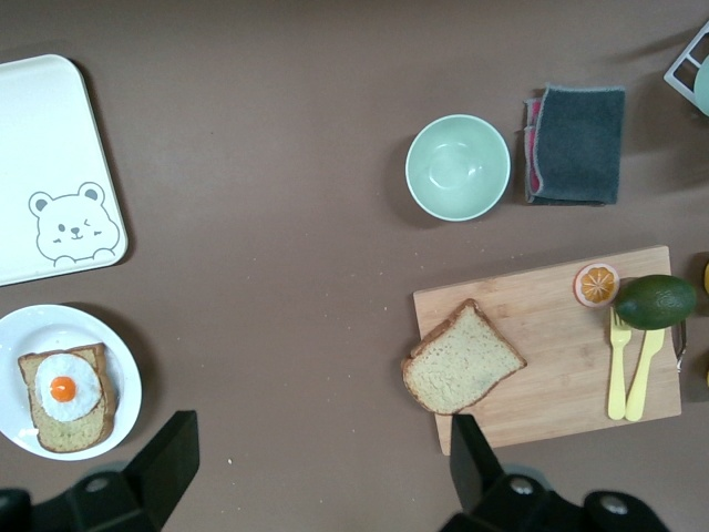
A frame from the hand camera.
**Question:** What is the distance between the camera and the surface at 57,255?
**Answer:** 0.575 metres

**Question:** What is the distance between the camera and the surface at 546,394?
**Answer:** 0.580 metres

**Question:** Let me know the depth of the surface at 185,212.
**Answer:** 0.564 metres

